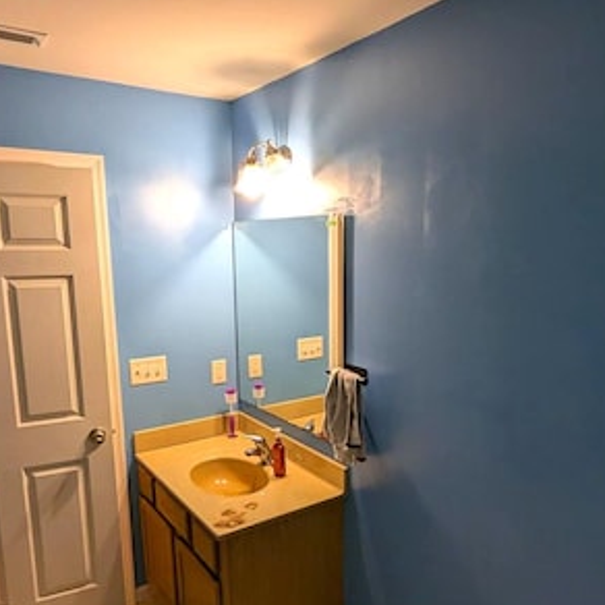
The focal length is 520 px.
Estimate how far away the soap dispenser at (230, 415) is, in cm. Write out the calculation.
Endpoints: (230, 386), (230, 438)
Real size ≈ 26.4 cm
Size in pixels = 438 − 386 = 52 px
Distance = focal length × real size / size in pixels = 520 × 26.4 / 52 = 264.0 cm
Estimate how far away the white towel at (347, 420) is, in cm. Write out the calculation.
Endpoints: (342, 366), (345, 462)
Real size ≈ 35.9 cm
Size in pixels = √((345 − 342)² + (462 − 366)²) = 96 px
Distance = focal length × real size / size in pixels = 520 × 35.9 / 96 = 194.5 cm
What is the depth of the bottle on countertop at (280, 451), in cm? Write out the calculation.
Endpoints: (278, 430), (279, 478)
Real size ≈ 20.5 cm
Size in pixels = √((279 − 278)² + (478 − 430)²) = 48 px
Distance = focal length × real size / size in pixels = 520 × 20.5 / 48 = 222.1 cm
